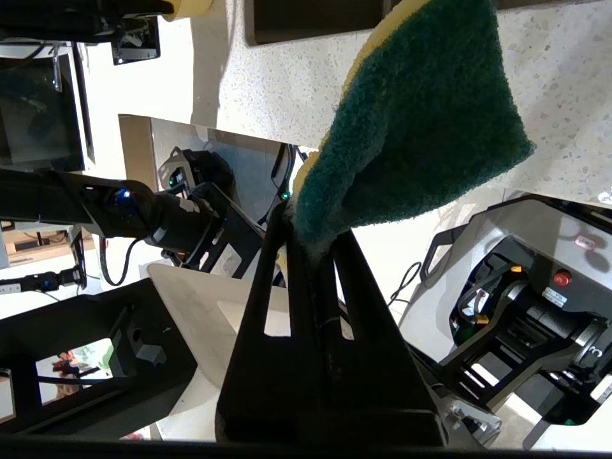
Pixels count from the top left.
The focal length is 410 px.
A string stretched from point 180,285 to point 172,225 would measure 308 mm.
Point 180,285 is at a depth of 312 mm.
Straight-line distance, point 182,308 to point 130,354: 45 mm.
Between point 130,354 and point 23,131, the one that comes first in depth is point 130,354.
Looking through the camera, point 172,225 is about 598 mm away.
